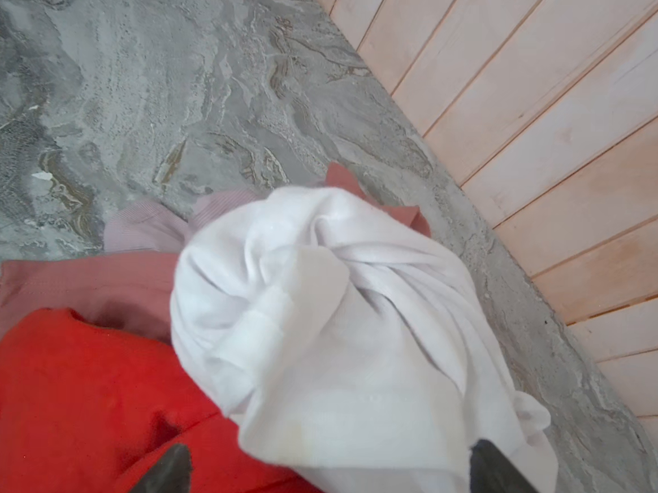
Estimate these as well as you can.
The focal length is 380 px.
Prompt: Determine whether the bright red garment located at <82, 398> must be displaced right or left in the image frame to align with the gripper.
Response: right

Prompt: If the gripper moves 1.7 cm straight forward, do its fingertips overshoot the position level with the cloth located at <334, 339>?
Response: no

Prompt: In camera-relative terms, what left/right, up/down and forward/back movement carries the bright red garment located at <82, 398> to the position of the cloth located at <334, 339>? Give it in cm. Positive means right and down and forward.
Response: (11.1, -3.3, -3.8)

